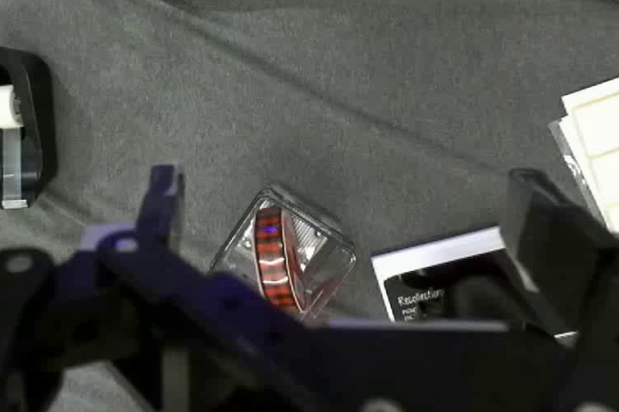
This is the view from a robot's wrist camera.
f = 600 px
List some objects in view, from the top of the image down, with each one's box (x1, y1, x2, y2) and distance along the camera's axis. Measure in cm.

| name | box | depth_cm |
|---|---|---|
| clear plastic container | [211, 185, 356, 321] | 52.5 |
| ribbon spool | [253, 207, 304, 314] | 51.2 |
| black and white card | [372, 227, 568, 334] | 59.6 |

